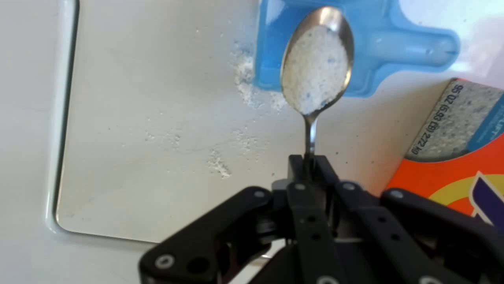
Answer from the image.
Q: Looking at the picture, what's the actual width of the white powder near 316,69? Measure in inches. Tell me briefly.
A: About 1.4 inches across.
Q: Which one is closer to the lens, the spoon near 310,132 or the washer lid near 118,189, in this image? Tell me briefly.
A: It looks like the spoon is nearer.
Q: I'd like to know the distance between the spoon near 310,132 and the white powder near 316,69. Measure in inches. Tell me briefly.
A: Just about 1.4 inches.
